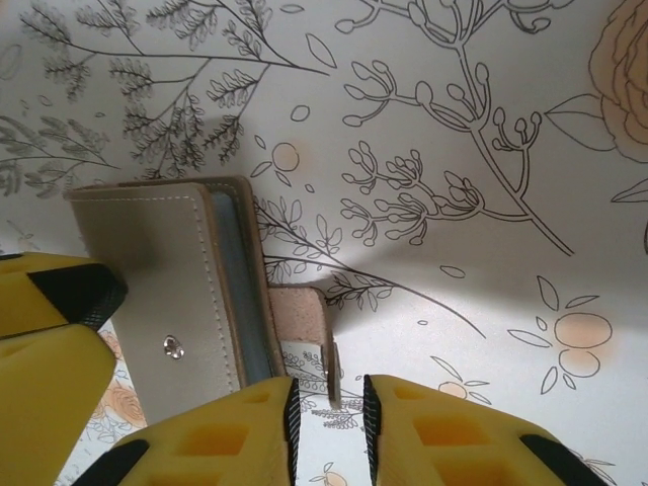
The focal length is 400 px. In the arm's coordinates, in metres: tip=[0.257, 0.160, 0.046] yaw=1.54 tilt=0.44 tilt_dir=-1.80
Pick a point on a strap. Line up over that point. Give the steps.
Strap: pixel (302, 315)
Going straight down, the gripper lands at: (379, 316)
Offset right in the image ≈ -0.027 m
Offset up in the image ≈ -0.004 m
Image right, in the arm's axes = (cos(yaw), sin(yaw)) = (cos(1.54), sin(1.54)) = (0.031, 1.000)
Image up, in the arm's axes = (-sin(yaw), cos(yaw)) = (-1.000, 0.031)
Move = offset right × image right + offset up × image up = -0.027 × (0.031, 1.000) + (-0.004) × (-1.000, 0.031) = (0.003, -0.027) m
Target = tip + move = (0.257, 0.160) + (0.003, -0.027) = (0.260, 0.133) m
Distance to move = √(0.003² + (-0.027)²) = 0.027 m
Already lined up (within 0.02 m)? 0.027 ≥ 0.02, so no
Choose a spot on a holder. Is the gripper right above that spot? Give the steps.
Holder: pixel (167, 263)
Going straight down, the gripper lands at: (379, 316)
Offset right in the image ≈ -0.059 m
Offset up in the image ≈ 0.020 m
Image right, in the arm's axes = (cos(yaw), sin(yaw)) = (cos(1.54), sin(1.54)) = (0.031, 1.000)
Image up, in the arm's axes = (-sin(yaw), cos(yaw)) = (-1.000, 0.031)
Move = offset right × image right + offset up × image up = -0.059 × (0.031, 1.000) + 0.020 × (-1.000, 0.031) = (-0.022, -0.058) m
Target = tip + move = (0.257, 0.160) + (-0.022, -0.058) = (0.235, 0.102) m
Distance to move = √((-0.022)² + (-0.058)²) = 0.062 m
Lined up (within 0.02 m)? 0.062 ≥ 0.02, so no
